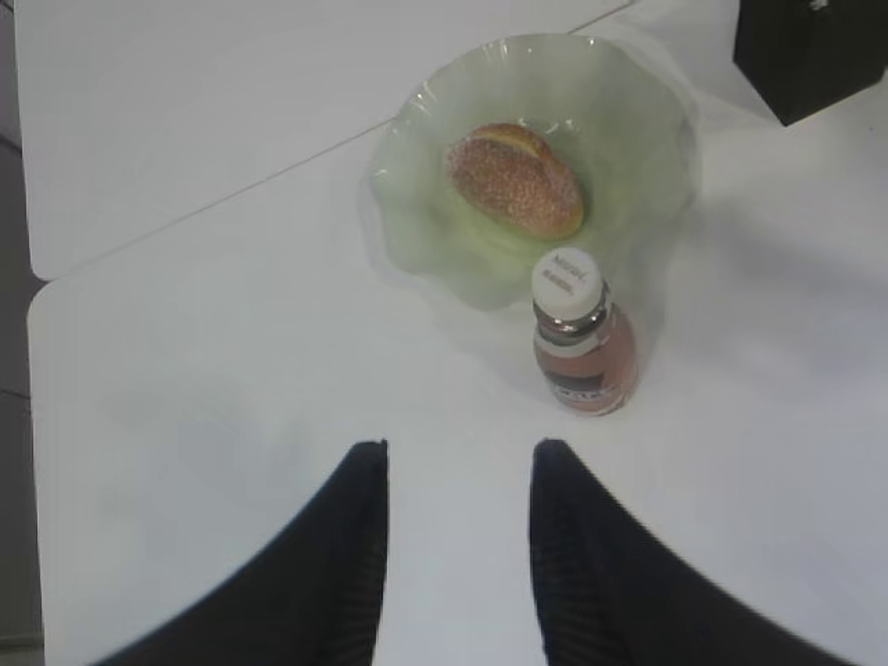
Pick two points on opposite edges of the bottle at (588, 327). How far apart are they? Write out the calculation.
Physical span ≈ 5.2 cm
Edges: (535, 354), (622, 311)
Span in the image = √((622 − 535)² + (354 − 311)²) = 97 px
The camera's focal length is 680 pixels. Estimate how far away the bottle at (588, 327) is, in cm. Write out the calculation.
Depth = focal length × physical span ÷ span in the image = 680 × 5.2 ÷ 97 = 36.5 cm
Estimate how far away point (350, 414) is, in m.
0.498
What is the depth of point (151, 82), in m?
0.695
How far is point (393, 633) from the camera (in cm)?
43.4
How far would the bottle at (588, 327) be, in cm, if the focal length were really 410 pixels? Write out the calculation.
Depth = focal length × physical span ÷ span in the image = 410 × 5.2 ÷ 97 = 22.0 cm
